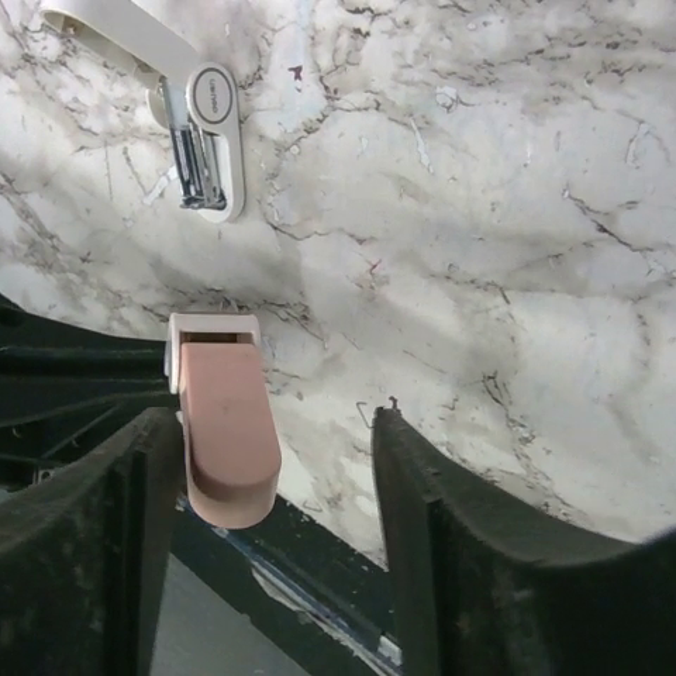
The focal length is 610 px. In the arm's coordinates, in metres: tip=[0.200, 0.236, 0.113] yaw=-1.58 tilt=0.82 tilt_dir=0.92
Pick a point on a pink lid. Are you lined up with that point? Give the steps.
Pink lid: at (228, 424)
Where the gripper would land if lowered straight down: (464, 305)
Error right in the picture ~ -0.014 m
Error up in the picture ~ -0.006 m
Picture right, in the arm's axes = (cos(yaw), sin(yaw)) = (cos(-1.58), sin(-1.58)) = (-0.009, -1.000)
Picture up, in the arm's axes = (-sin(yaw), cos(yaw)) = (1.000, -0.009)
Move = error right * picture right + error up * picture up = -0.014 * (-0.009, -1.000) + (-0.006) * (1.000, -0.009) = (-0.006, 0.014) m
Target = tip + move = (0.200, 0.236) + (-0.006, 0.014) = (0.194, 0.250) m
Distance to move = sqrt((-0.006)**2 + 0.014**2) = 0.015 m
Lined up (within 0.02 m)? 0.015 < 0.02, so yes
